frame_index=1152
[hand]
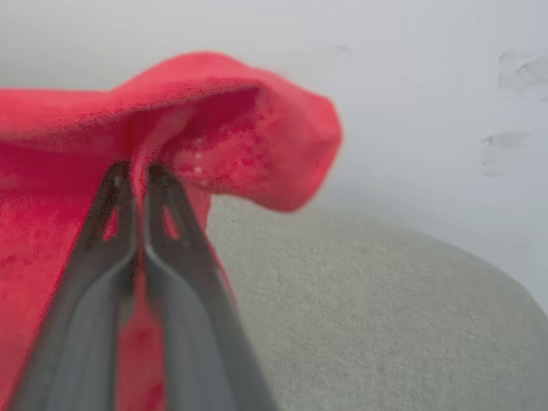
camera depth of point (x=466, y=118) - 62 centimetres
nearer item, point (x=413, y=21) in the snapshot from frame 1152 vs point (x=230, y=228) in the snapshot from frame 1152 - Point (x=230, y=228) in the snapshot from frame 1152
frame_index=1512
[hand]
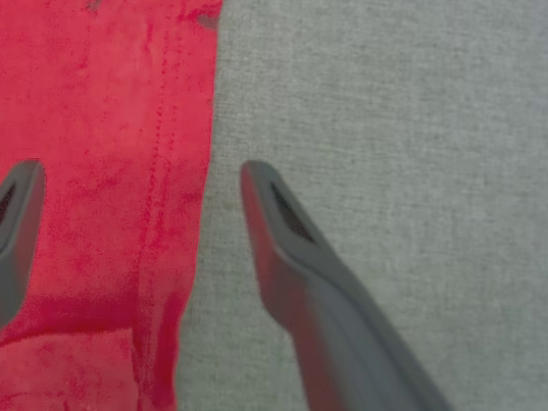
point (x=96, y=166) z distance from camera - 15 centimetres
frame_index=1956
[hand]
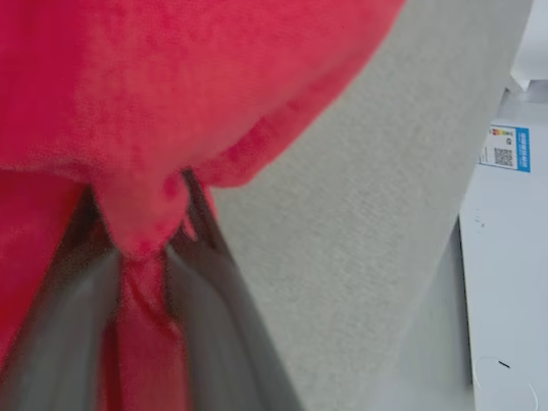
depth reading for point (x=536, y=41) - 82 centimetres
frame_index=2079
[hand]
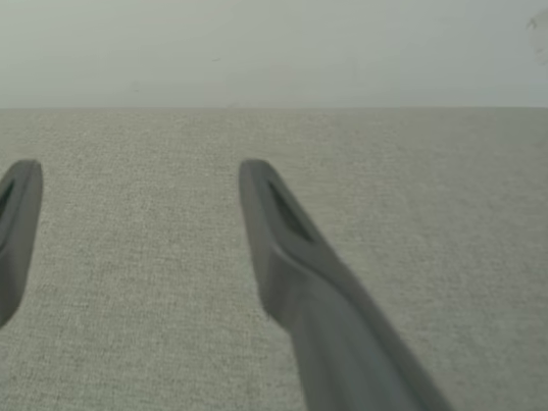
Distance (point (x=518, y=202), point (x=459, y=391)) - 15 centimetres
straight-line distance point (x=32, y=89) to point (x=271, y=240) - 65 centimetres
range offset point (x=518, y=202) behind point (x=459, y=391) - 11 centimetres
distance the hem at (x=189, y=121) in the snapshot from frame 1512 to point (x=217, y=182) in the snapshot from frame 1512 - 2 centimetres
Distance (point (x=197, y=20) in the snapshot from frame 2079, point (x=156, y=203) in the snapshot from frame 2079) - 36 centimetres
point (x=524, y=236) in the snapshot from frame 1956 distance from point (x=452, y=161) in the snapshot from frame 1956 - 63 centimetres
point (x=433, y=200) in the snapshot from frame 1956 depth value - 30 centimetres
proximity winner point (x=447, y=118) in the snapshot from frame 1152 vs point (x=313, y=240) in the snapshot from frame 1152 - Point (x=313, y=240) in the snapshot from frame 1152
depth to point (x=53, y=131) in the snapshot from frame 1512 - 15 centimetres
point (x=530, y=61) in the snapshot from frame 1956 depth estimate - 88 centimetres
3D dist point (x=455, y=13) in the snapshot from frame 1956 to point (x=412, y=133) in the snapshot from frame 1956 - 7 centimetres
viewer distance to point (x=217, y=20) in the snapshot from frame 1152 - 55 centimetres
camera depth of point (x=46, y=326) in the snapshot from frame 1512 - 14 centimetres
